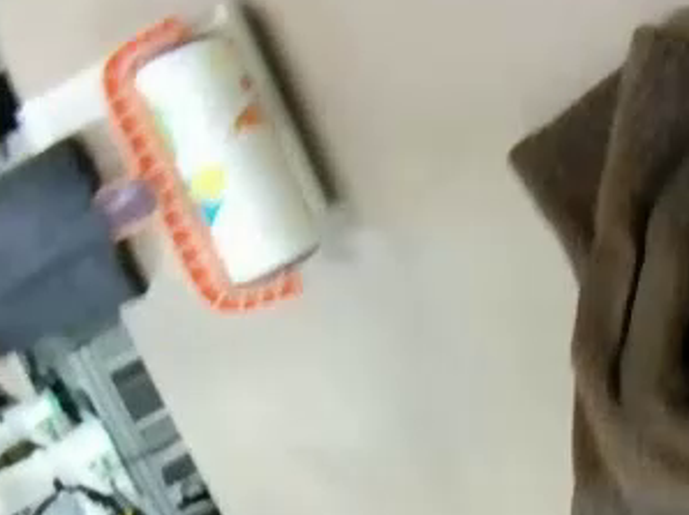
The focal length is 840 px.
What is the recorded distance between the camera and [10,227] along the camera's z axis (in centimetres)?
35.1

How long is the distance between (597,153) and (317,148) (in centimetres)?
16.8

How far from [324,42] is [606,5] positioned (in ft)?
0.458

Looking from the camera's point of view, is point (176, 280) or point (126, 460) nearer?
point (176, 280)

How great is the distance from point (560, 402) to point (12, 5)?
0.561 m

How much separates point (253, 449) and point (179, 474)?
5.098 feet

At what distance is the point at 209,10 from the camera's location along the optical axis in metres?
0.362

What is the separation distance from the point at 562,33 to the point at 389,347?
19.8 cm

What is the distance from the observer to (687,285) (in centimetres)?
18.6

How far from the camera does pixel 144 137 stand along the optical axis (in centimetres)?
34.9

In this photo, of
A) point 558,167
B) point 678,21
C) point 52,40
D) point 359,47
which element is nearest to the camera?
point 678,21

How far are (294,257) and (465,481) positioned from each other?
0.139 meters

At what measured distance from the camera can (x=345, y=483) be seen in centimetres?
51.9

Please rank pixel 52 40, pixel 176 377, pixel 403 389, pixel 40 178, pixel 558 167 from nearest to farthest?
pixel 558 167, pixel 40 178, pixel 403 389, pixel 52 40, pixel 176 377

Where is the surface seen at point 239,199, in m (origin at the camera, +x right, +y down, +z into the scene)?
(-0.043, -0.024, 0.346)

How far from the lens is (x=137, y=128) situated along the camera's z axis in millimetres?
348

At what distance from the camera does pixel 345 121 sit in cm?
34.4

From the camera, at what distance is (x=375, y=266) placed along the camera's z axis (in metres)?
0.374

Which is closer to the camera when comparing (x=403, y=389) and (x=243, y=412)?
(x=403, y=389)

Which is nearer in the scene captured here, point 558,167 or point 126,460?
point 558,167

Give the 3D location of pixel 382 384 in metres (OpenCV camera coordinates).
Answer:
(0.019, 0.063, 0.417)

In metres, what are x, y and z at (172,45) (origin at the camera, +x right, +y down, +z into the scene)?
(-0.070, -0.089, 0.337)

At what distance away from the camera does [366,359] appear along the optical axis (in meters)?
0.420
